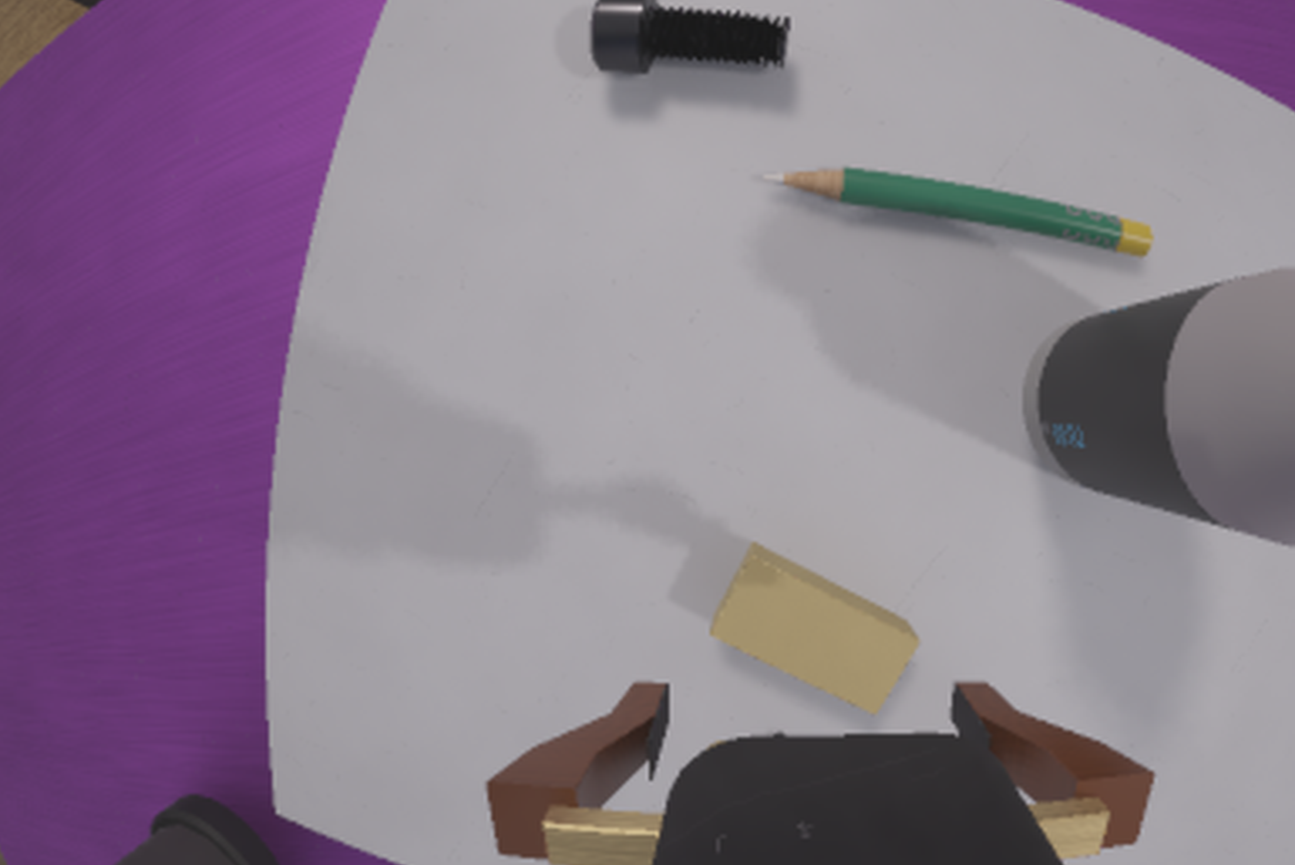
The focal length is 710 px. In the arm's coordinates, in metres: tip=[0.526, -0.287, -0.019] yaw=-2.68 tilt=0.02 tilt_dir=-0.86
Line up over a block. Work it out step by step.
Block: pixel (815, 631)
Where the gripper would land: (799, 618)
Offset right in the image: about 0.006 m
Offset up in the image: about -0.004 m
Image right, in the arm's axes = (cos(yaw), sin(yaw)) = (cos(-2.68), sin(-2.68)) = (-0.895, -0.445)
Image up, in the arm's axes = (-sin(yaw), cos(yaw)) = (0.445, -0.895)
Move = offset right * image right + offset up * image up = 0.006 * (-0.895, -0.445) + (-0.004) * (0.445, -0.895) = (-0.007, 0.001) m
Target = tip + move = (0.526, -0.287) + (-0.007, 0.001) = (0.519, -0.286) m
Length of the move = sqrt((-0.007)^2 + 0.001^2) = 0.007 m
Lined up before moving (within 0.02 m)? 0.007 < 0.02, so yes
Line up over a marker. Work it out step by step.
Marker: pixel (973, 206)
Where the gripper would land: (799, 618)
Offset right in the image: about 0.057 m
Offset up in the image: about 0.132 m
Image right, in the arm's axes = (cos(yaw), sin(yaw)) = (cos(-2.68), sin(-2.68)) = (-0.895, -0.445)
Image up, in the arm's axes = (-sin(yaw), cos(yaw)) = (0.445, -0.895)
Move = offset right * image right + offset up * image up = 0.057 * (-0.895, -0.445) + 0.132 * (0.445, -0.895) = (0.008, -0.144) m
Target = tip + move = (0.526, -0.287) + (0.008, -0.144) = (0.534, -0.431) m
Length of the move = sqrt(0.008^2 + (-0.144)^2) = 0.144 m
Lined up before moving (within 0.02 m)? 0.144 >= 0.02, so no
